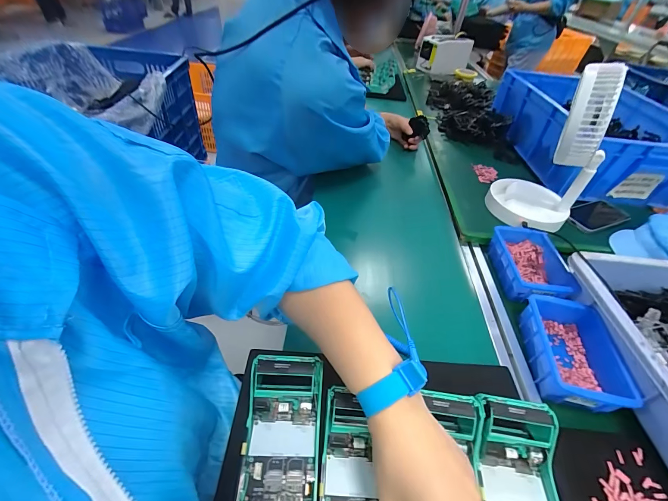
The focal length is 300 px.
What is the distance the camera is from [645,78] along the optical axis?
1390 mm

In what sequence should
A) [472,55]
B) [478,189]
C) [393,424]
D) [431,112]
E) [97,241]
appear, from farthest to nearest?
[472,55] > [431,112] > [478,189] > [393,424] > [97,241]

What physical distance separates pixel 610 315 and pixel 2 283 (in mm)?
582

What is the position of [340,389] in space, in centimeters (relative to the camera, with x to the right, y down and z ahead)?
(0.6, 14.3, 31.2)

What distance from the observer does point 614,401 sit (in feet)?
1.15

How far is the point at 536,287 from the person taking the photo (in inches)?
18.61

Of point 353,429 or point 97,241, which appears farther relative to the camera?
point 353,429

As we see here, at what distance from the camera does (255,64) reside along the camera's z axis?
0.46 m

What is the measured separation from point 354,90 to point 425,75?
1.02 m

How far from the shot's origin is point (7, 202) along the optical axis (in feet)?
0.44

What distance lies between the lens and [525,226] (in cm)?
57.7

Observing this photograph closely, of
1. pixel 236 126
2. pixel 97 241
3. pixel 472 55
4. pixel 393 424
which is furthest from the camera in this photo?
pixel 472 55

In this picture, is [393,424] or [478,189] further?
[478,189]

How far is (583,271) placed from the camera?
1.451ft

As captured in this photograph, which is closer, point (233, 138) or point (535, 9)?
point (233, 138)

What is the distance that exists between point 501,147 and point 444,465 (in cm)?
86.5

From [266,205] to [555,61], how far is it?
2.36 meters

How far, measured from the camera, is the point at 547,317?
0.47m

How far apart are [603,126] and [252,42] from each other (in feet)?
1.74

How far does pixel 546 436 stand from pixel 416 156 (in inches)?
27.89

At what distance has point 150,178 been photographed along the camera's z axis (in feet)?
0.60

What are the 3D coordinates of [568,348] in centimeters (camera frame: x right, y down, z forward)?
(34.4, 14.3, 44.4)

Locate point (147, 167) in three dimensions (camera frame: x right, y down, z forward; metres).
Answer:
(-0.112, -0.050, 0.182)
